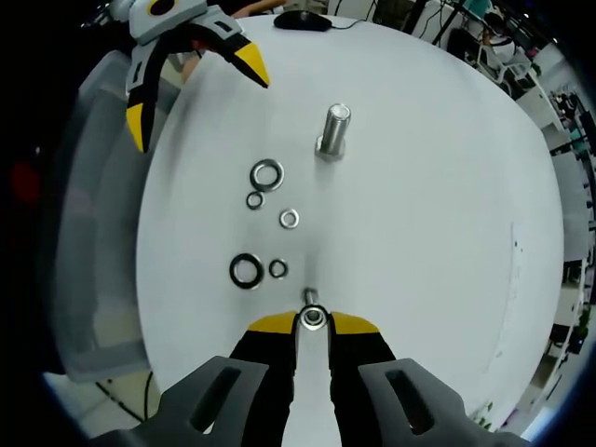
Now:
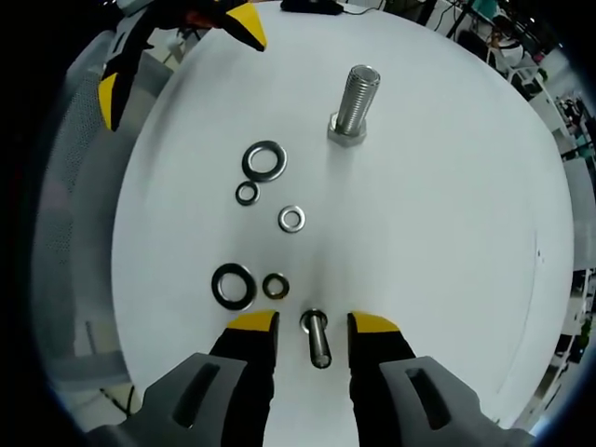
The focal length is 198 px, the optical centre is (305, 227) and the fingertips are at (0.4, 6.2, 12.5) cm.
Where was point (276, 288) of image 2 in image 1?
[279, 270]
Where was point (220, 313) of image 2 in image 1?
[235, 292]
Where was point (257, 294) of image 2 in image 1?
[265, 275]
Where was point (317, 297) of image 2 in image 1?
[310, 277]
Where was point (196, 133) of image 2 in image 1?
[209, 151]
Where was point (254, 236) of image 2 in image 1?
[261, 232]
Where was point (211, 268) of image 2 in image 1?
[229, 258]
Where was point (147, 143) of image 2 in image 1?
[165, 160]
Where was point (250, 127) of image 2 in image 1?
[251, 144]
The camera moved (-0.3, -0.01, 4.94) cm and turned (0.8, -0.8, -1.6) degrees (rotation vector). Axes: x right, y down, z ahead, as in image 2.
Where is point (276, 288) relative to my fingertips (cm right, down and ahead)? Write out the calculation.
Same point in image 1: (279, 270)
Lens distortion: small
Corrected for the turn = (279, 270) rotated by (-0.8, 0.8, 1.6) degrees = (281, 272)
Parallax in y = 272 - 288 = -16 px
Pixels from centre = 272 - 227 = 45 px
Depth = (focal length · move down - pixels from centre · move ahead) / parallax = (198 · (-0.01) - 45 · 4.94) / (-16) = (-1.98 - 222.3) / (-16) = -224.28 / (-16) = 14.0 cm
Right of the camera ≈ -2.1 cm
Down from the camera ≈ 4.5 cm
From the fingertips = (right, down, depth) - fingertips = (-2.1, 4.5, 14.0) - (0.4, 6.2, 12.5) = (-2.5, -1.7, 1.5) cm
Between the fingers? maybe
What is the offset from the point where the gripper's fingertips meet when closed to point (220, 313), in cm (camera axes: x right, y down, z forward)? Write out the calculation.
Same point in image 1: (235, 292)
Lens distortion: too large to triangulate
Depth by eye ≈ 13.2 cm
Right of the camera ≈ -6.5 cm
Down from the camera ≈ 6.6 cm
From the fingertips = (right, down, depth) - fingertips = (-6.5, 6.6, 13.2) - (0.4, 6.2, 12.5) = (-6.9, 0.4, 0.7) cm
Between the fingers? no
